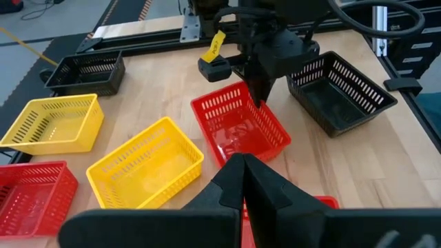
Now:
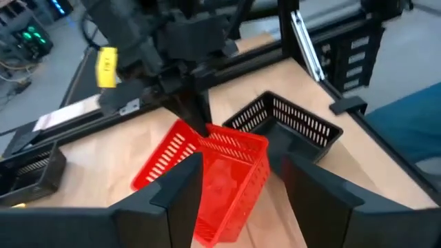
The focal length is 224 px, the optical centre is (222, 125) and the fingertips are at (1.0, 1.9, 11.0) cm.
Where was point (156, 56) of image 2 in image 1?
out of view
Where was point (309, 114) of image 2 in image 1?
[368, 80]
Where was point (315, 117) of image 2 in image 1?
[374, 85]
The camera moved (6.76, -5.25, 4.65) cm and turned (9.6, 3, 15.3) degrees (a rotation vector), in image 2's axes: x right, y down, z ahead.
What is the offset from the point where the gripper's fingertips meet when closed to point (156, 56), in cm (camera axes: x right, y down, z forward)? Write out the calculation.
In image 1: out of view, so can't triangulate
Estimated depth ~ 22.2 cm
Right of the camera = (x - centre x) * depth / focal length = (156 - 222) * 22.2 / 224 = -6.5 cm
Down from the camera = (y - centre y) * depth / focal length = (56 - 125) * 22.2 / 224 = -6.8 cm
From the fingertips = (right, down, depth) - fingertips = (-6.5, -6.8, 22.2) - (1.0, 1.9, 11.0) = (-7.5, -8.7, 11.2) cm
Between the fingers? no
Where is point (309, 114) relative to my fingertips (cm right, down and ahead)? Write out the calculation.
In image 1: (368, 80)
Lens distortion: small
With the camera's turn undone = (368, 80) rotated by (-9.6, -3, -15.3) degrees = (337, 86)
Parallax in x = 337 - 309 = 28 px
Pixels from centre = 337 - 222 = 115 px
Depth = (focal length * move right - pixels from centre * move ahead) / parallax = (224 * 6.76 - 115 * 4.65) / 28 = (1514.24 - 534.75) / 28 = 979.49 / 28 = 35.0 cm
Right of the camera ~ 13.7 cm
Down from the camera ~ -1.9 cm
From the fingertips = (right, down, depth) - fingertips = (13.7, -1.9, 35.0) - (1.0, 1.9, 11.0) = (12.7, -3.8, 24.0) cm
Between the fingers? no
